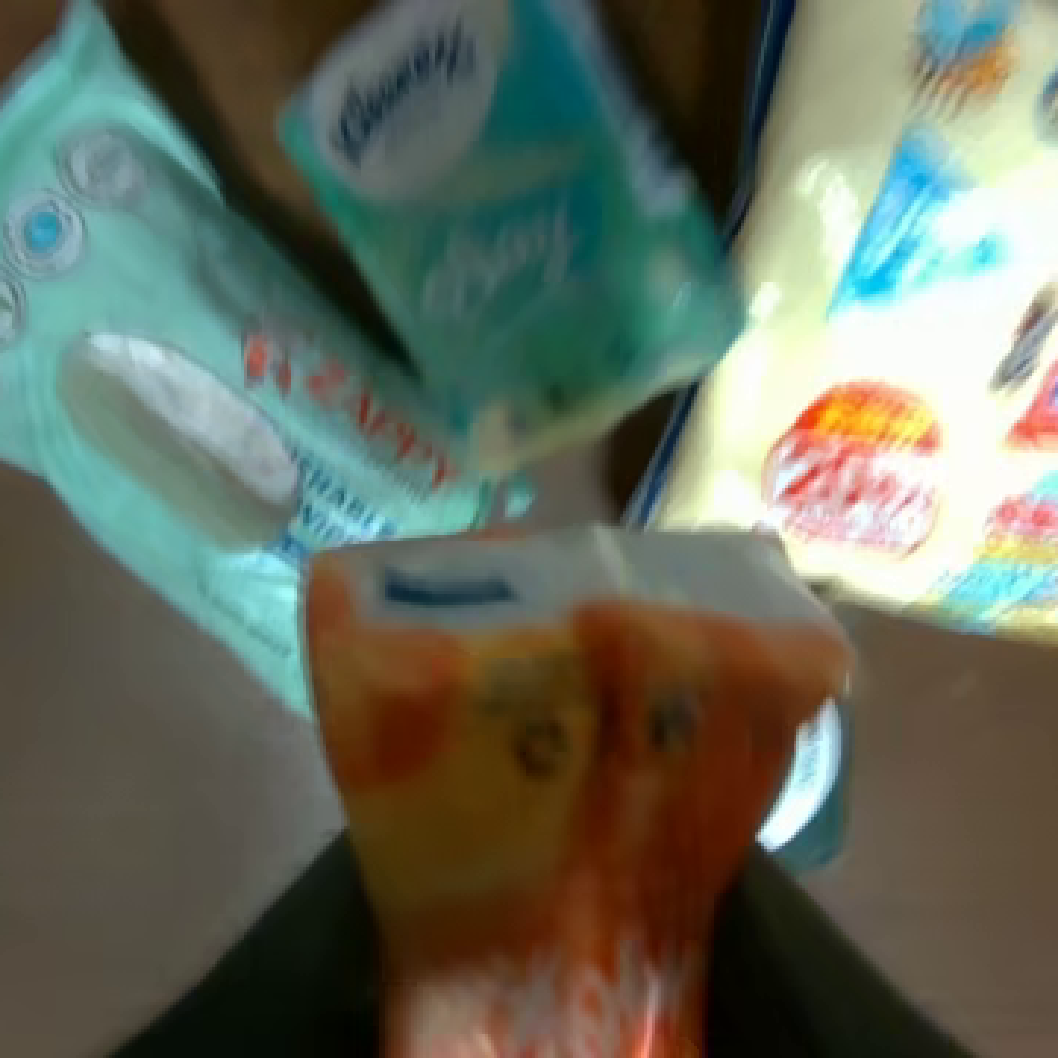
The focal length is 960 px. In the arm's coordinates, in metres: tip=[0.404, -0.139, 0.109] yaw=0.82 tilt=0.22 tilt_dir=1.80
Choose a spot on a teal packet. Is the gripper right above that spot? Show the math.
Teal packet: pixel (77, 321)
Where the gripper would land: (524, 868)
Error right in the image ≈ -0.065 m
Error up in the image ≈ 0.048 m
Image right, in the arm's axes = (cos(yaw), sin(yaw)) = (cos(0.82), sin(0.82)) = (0.682, 0.731)
Image up, in the arm's axes = (-sin(yaw), cos(yaw)) = (-0.731, 0.682)
Move = error right × image right + error up × image up = -0.065 × (0.682, 0.731) + 0.048 × (-0.731, 0.682) = (-0.079, -0.015) m
Target = tip + move = (0.404, -0.139) + (-0.079, -0.015) = (0.325, -0.154) m
Length of the move = √((-0.079)² + (-0.015)²) = 0.080 m
Lined up (within 0.02 m)? 0.080 ≥ 0.02, so no
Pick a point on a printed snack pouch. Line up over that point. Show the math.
Printed snack pouch: pixel (574, 677)
Where the gripper would land: (524, 868)
Error right in the image ≈ 0.002 m
Error up in the image ≈ 0.029 m
Image right, in the arm's axes = (cos(yaw), sin(yaw)) = (cos(0.82), sin(0.82)) = (0.682, 0.731)
Image up, in the arm's axes = (-sin(yaw), cos(yaw)) = (-0.731, 0.682)
Move = error right × image right + error up × image up = 0.002 × (0.682, 0.731) + 0.029 × (-0.731, 0.682) = (-0.020, 0.021) m
Target = tip + move = (0.404, -0.139) + (-0.020, 0.021) = (0.384, -0.118) m
Length of the move = √((-0.020)² + 0.021²) = 0.029 m
Lined up before moving (within 0.02 m)? 0.029 ≥ 0.02, so no
